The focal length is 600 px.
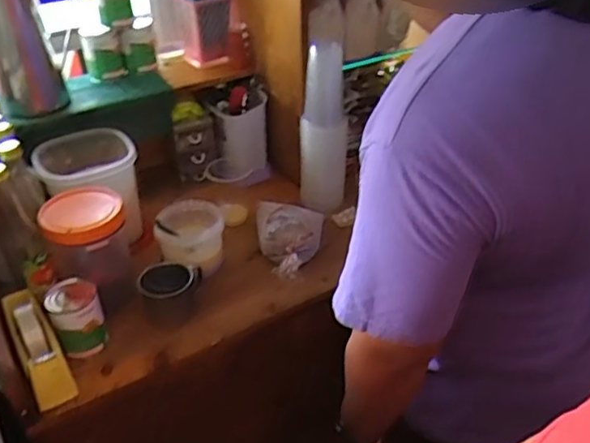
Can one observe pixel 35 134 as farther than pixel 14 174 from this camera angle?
Yes

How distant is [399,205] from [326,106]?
62.9cm

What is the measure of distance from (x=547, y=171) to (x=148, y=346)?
657 millimetres

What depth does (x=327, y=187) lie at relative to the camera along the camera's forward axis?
4.076 feet

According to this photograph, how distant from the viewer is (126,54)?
131.4 centimetres

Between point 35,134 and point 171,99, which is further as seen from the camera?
point 171,99

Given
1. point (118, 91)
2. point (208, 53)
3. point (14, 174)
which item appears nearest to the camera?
point (14, 174)

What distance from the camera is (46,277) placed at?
95.2cm

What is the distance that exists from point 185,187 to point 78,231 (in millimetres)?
435

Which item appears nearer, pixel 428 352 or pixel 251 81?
pixel 428 352

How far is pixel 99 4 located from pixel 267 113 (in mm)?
417

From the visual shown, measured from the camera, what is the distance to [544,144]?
58.5cm

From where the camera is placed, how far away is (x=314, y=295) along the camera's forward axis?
105.2 cm

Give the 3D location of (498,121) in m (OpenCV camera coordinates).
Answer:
(0.189, -0.093, 0.553)

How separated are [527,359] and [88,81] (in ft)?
3.367

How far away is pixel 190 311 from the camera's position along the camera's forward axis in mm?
1007

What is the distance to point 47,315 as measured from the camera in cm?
90.6

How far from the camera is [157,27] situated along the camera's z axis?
1.416 m

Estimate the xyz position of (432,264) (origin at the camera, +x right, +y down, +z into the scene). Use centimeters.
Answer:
(13.4, 4.2, 58.3)

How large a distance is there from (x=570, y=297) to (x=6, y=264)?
838mm

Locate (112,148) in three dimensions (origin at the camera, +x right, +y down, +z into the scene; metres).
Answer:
(-0.351, -0.139, 1.160)

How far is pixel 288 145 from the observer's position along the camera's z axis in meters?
1.320

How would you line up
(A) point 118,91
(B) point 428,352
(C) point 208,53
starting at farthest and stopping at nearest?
1. (C) point 208,53
2. (A) point 118,91
3. (B) point 428,352
